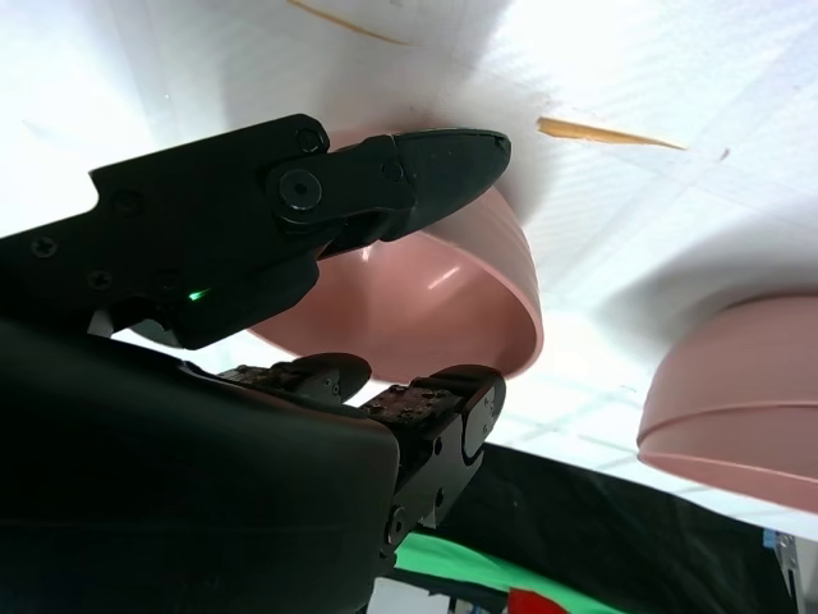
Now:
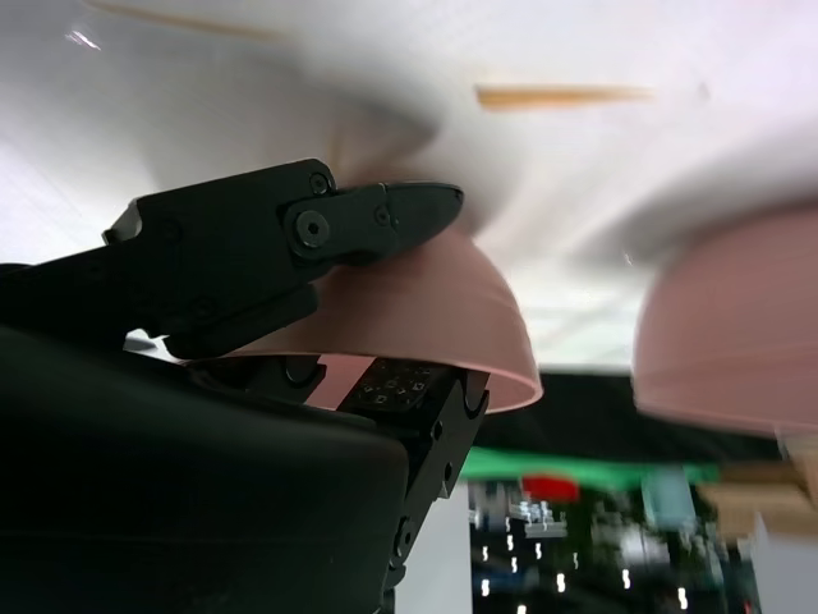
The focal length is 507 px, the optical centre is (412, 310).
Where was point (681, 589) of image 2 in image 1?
out of view
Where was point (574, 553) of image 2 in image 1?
out of view
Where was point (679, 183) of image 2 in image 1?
[703, 248]
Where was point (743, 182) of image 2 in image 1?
[762, 259]
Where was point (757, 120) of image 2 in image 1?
[775, 193]
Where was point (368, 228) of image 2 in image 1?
moved
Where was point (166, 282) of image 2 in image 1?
on the gripper
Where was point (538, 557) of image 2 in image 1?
out of view
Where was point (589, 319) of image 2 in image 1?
[604, 400]
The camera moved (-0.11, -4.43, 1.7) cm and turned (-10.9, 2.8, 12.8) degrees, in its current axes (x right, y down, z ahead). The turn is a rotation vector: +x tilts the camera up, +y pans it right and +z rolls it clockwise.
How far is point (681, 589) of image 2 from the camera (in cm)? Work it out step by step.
Match in image 1: out of view, so can't triangulate
Depth by eye ≈ 349.2 cm
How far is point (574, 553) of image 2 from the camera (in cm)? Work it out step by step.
Match in image 1: out of view, so can't triangulate
Depth by eye ≈ 327.4 cm
